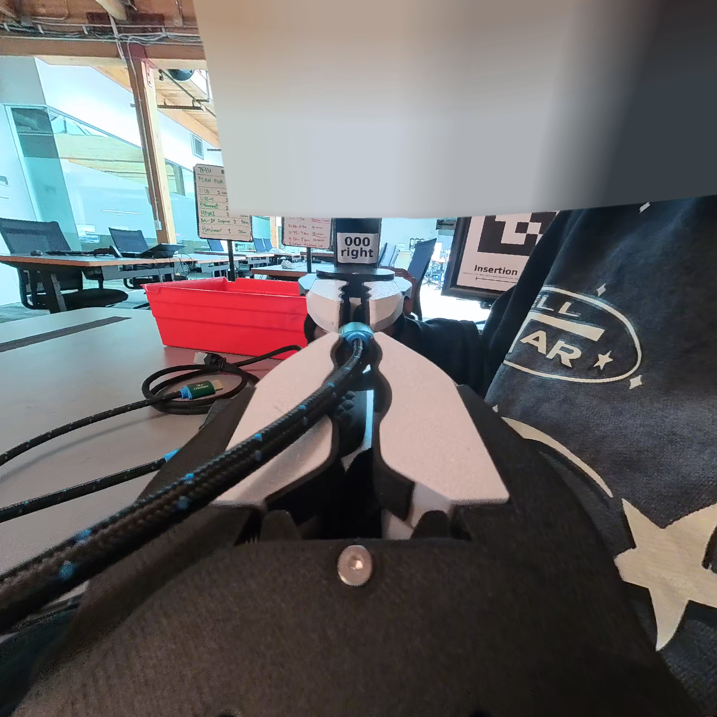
- Of the green HDMI plug near (351, 331) and the spot at (160, 226), which one is farther from the camera?
= spot at (160, 226)
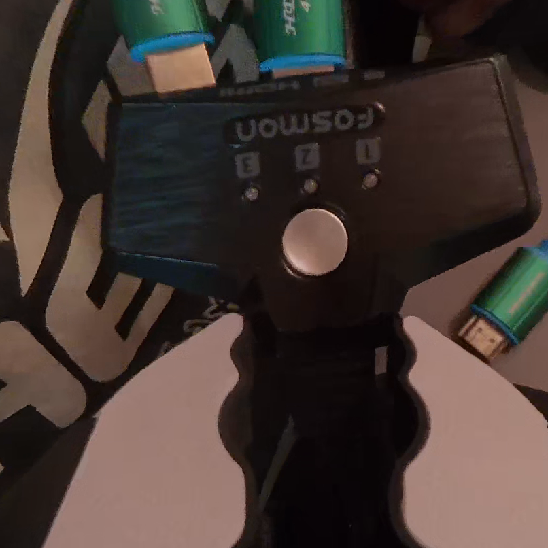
- Of the spot at (528, 54) and the black HDMI switch near (321, 156), which one is farther from the camera?
= spot at (528, 54)
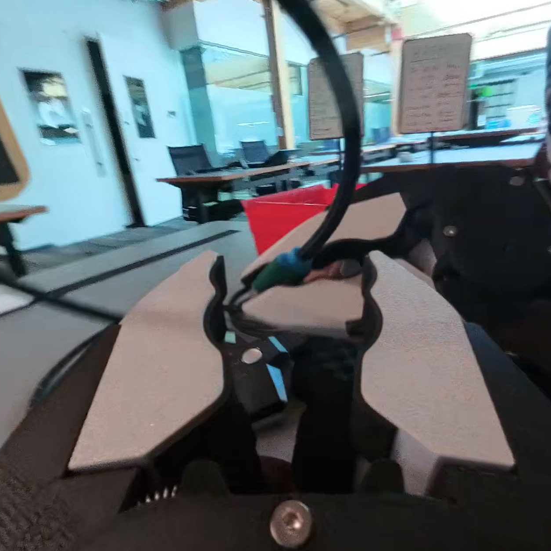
- Of the small black HDMI switch near (259, 363) and the spot at (542, 238), which one is farther from the camera?
= small black HDMI switch near (259, 363)
